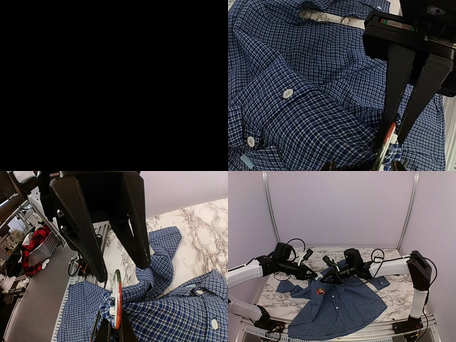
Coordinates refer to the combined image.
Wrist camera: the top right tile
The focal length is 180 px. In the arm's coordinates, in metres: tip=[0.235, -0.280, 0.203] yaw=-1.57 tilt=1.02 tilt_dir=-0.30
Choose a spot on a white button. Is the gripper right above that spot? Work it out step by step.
White button: pixel (287, 93)
Spot straight below the gripper: (339, 169)
Error right in the picture ≈ -0.046 m
Error up in the picture ≈ 0.069 m
Picture right, in the arm's axes = (cos(yaw), sin(yaw)) = (cos(-1.57), sin(-1.57)) = (0.001, -1.000)
Picture up, in the arm's axes = (-sin(yaw), cos(yaw)) = (1.000, 0.001)
Move = error right × picture right + error up × picture up = -0.046 × (0.001, -1.000) + 0.069 × (1.000, 0.001) = (0.069, 0.046) m
Target = tip + move = (0.235, -0.280) + (0.069, 0.046) = (0.304, -0.234) m
Length of the move = √(0.069² + 0.046²) = 0.083 m
Lined up (within 0.02 m)? 0.083 ≥ 0.02, so no
